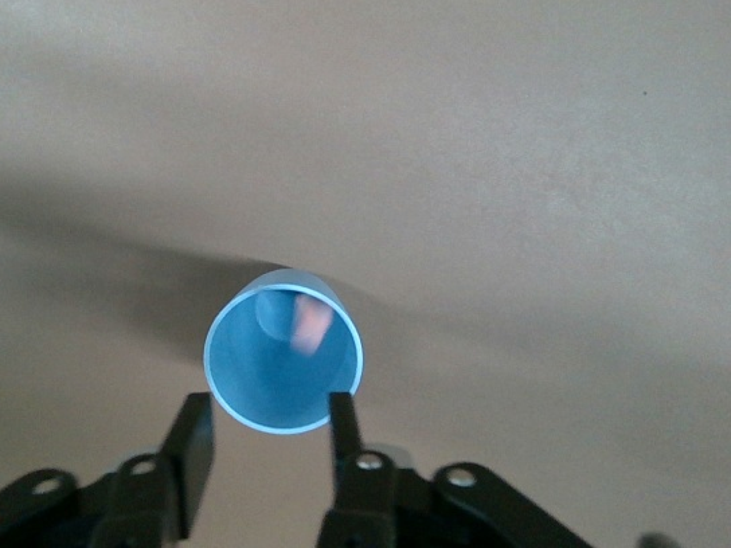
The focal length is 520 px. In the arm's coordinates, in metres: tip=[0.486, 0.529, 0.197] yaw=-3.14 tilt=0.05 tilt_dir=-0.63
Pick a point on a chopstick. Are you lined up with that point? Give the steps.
Chopstick: at (308, 321)
Going straight down, the gripper lands at: (296, 293)
Error right in the picture ≈ 0.007 m
Error up in the picture ≈ -0.018 m
Picture right, in the arm's axes = (cos(yaw), sin(yaw)) = (cos(-3.14), sin(-3.14)) = (-1.000, -0.002)
Picture up, in the arm's axes = (-sin(yaw), cos(yaw)) = (0.002, -1.000)
Move = error right · picture right + error up · picture up = 0.007 · (-1.000, -0.002) + (-0.018) · (0.002, -1.000) = (-0.007, 0.018) m
New position = tip + move = (0.486, 0.529) + (-0.007, 0.018) = (0.479, 0.547) m
Distance to move = √((-0.007)² + 0.018²) = 0.019 m
Lined up (within 0.02 m)? 0.019 < 0.02, so yes
